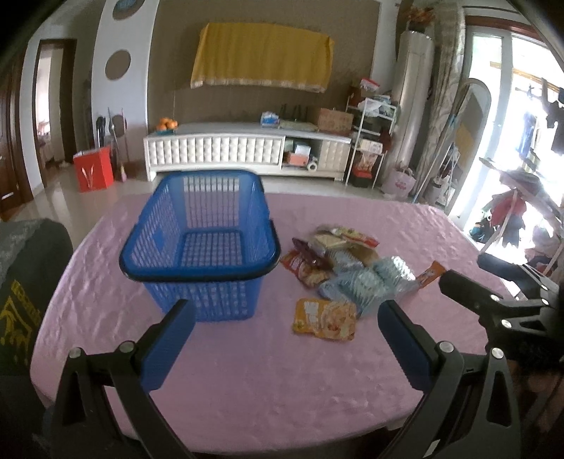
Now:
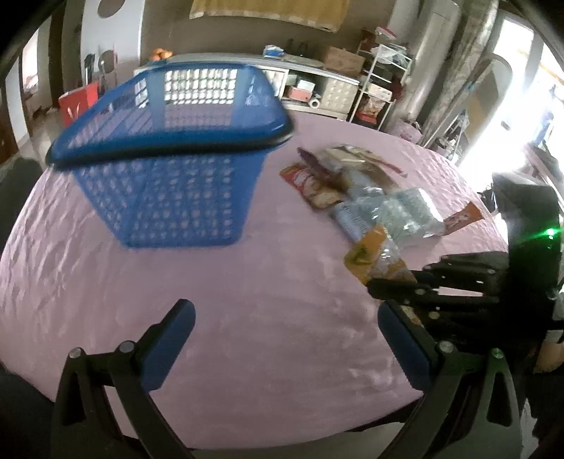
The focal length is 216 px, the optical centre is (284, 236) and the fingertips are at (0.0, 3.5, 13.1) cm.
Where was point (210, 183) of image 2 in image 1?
[231, 290]
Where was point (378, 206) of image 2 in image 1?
[354, 280]
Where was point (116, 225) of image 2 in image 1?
[168, 310]
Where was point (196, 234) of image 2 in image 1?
[222, 314]
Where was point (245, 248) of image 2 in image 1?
[257, 323]
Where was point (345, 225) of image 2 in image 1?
[328, 299]
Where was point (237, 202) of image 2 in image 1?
[249, 297]
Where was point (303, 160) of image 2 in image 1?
[296, 248]
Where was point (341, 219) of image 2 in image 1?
[324, 295]
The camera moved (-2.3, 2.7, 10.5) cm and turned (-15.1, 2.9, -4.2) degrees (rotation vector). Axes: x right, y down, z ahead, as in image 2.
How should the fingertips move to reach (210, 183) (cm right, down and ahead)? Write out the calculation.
Same point in image 1: (231, 290)
Lens distortion: too large to triangulate
Estimated depth: about 12.6 cm
Right of the camera: about -4.6 cm
Down from the camera: about -3.3 cm
From the fingertips = (right, down, depth) - fingertips = (-4.6, -3.3, 12.6) - (0.0, 3.5, 13.1) = (-4.6, -6.8, -0.5) cm
Would the fingertips close on that exact spot? no
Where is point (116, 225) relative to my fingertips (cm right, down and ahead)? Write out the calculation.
Same point in image 1: (168, 310)
Lens distortion: too large to triangulate
Estimated depth: about 14.3 cm
Right of the camera: about -14.4 cm
Down from the camera: about -1.0 cm
From the fingertips = (right, down, depth) - fingertips = (-14.4, -1.0, 14.3) - (0.0, 3.5, 13.1) = (-14.4, -4.5, 1.2) cm
Would the fingertips close on that exact spot? no
